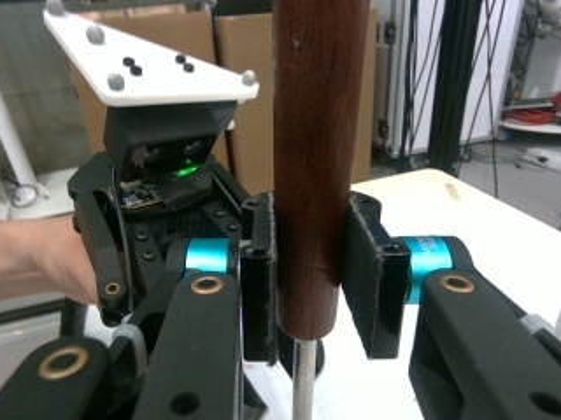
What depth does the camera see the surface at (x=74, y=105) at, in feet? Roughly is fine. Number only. 8
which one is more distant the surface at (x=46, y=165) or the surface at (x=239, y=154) surface at (x=46, y=165)
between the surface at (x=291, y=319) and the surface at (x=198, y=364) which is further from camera surface at (x=291, y=319)
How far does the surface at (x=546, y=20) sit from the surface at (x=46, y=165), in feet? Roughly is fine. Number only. 11
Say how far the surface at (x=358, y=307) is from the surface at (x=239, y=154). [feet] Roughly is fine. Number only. 6
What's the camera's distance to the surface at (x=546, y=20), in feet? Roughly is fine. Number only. 8
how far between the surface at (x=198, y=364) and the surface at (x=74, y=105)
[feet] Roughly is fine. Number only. 9
